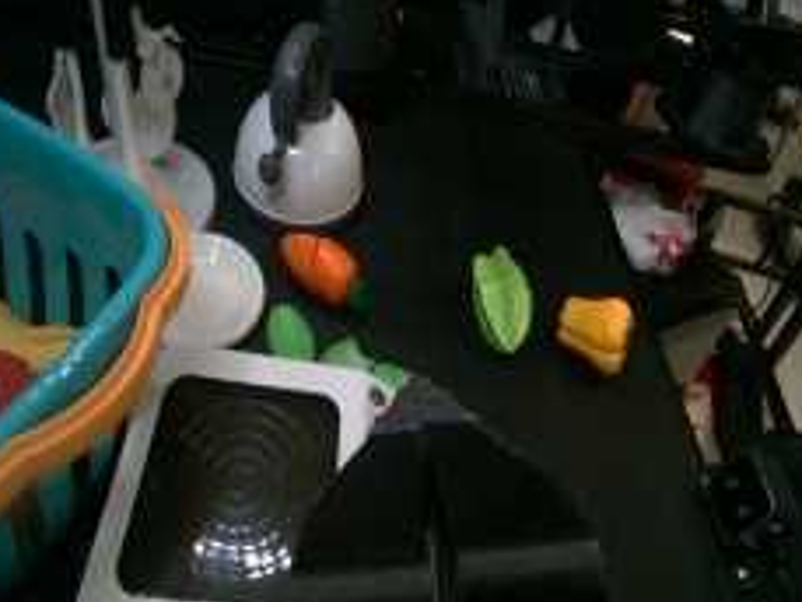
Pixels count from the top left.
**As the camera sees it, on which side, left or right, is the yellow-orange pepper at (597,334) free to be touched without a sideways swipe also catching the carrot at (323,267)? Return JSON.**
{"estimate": "right"}

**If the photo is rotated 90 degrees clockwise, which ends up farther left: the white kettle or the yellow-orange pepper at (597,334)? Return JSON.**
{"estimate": "the yellow-orange pepper"}

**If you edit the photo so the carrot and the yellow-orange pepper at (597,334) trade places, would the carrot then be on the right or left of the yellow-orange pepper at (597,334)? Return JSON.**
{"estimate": "right"}

